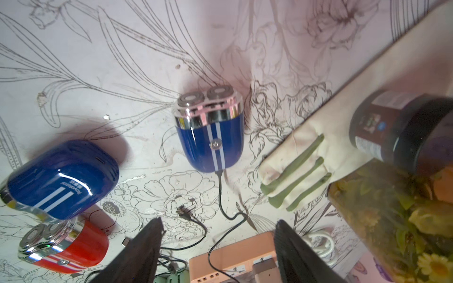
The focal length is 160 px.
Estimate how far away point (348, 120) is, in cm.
17.4
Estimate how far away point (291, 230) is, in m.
0.082
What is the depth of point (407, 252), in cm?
16.4
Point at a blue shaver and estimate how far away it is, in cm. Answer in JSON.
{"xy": [210, 113], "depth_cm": 11.6}
